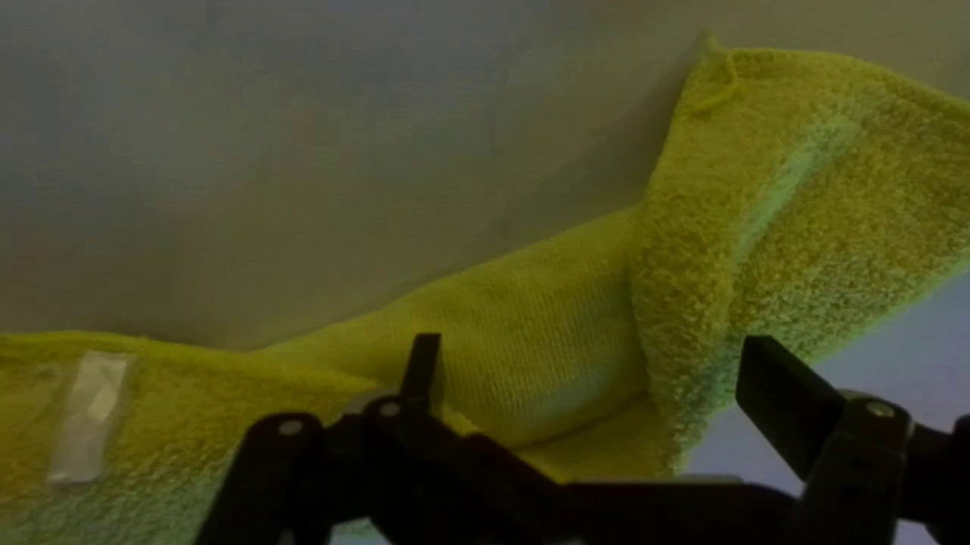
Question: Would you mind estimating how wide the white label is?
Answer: about 1.4 centimeters

